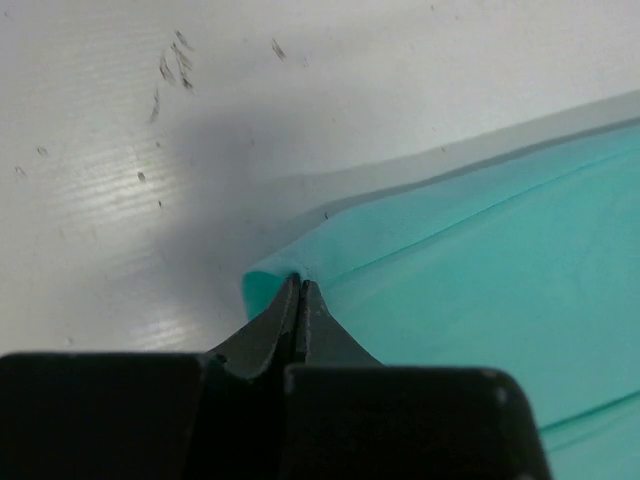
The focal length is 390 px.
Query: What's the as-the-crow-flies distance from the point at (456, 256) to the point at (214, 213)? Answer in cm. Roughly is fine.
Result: Somewhere around 15 cm.
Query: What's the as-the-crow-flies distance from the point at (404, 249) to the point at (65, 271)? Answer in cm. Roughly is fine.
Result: Somewhere around 18 cm.
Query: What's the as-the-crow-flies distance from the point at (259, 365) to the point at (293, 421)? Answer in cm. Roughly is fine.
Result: Somewhere around 4 cm.
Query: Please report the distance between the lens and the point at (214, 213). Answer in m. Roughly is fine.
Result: The depth is 0.20 m.
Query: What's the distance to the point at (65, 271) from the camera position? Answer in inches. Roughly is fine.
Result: It's about 7 in away.
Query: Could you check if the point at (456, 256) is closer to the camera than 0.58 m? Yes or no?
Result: yes
